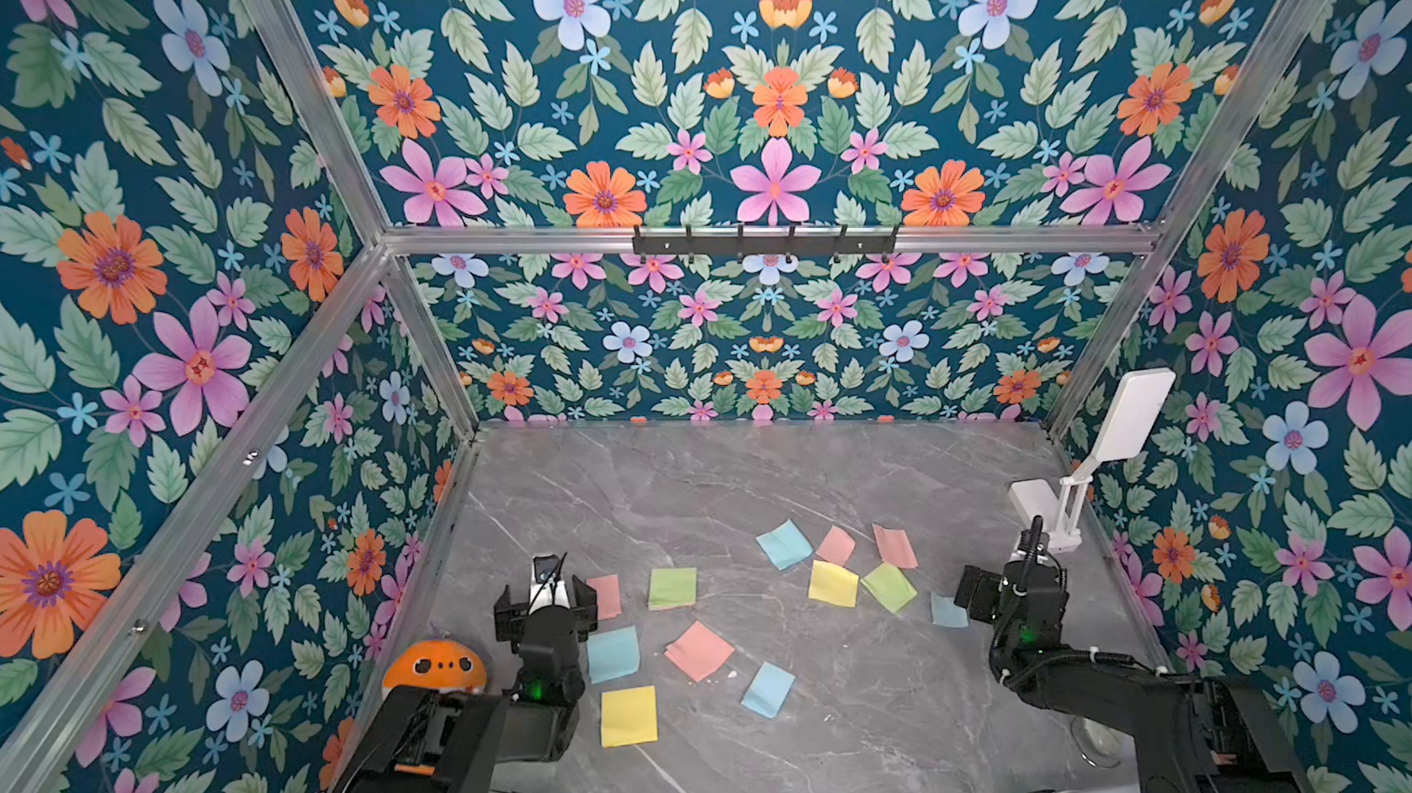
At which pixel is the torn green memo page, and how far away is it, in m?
(887, 582), 1.006 m
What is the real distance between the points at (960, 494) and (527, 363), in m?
0.833
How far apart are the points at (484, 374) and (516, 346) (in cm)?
10.2
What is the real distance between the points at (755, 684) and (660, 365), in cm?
60.4
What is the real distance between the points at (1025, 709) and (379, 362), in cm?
111.9
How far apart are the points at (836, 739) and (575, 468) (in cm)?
65.9
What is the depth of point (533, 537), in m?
1.064
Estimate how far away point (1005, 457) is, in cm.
118.1
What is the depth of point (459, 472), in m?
1.214
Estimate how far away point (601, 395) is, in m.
1.207
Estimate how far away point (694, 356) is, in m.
1.146
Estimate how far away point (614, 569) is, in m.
1.018
